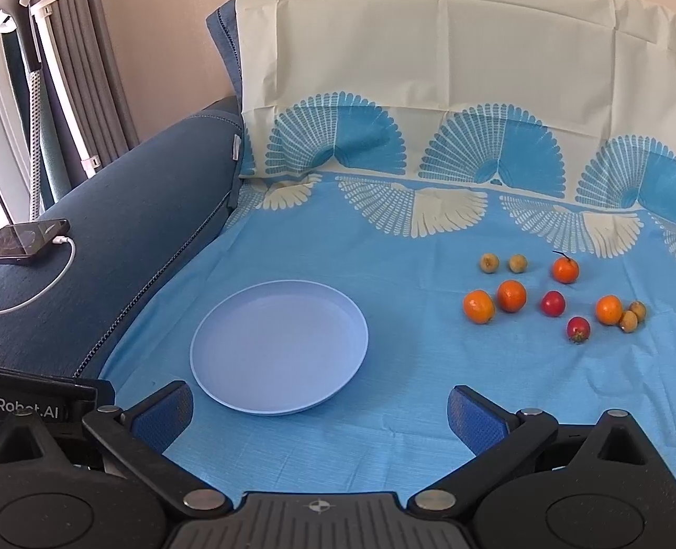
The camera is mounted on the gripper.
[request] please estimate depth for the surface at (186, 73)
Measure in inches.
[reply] 34.2
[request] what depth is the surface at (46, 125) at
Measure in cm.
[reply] 67.8
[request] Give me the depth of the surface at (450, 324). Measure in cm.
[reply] 43.9
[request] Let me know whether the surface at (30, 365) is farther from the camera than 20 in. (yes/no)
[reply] no
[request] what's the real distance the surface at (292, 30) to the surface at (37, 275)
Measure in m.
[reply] 0.571
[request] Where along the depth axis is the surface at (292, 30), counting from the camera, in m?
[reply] 0.605
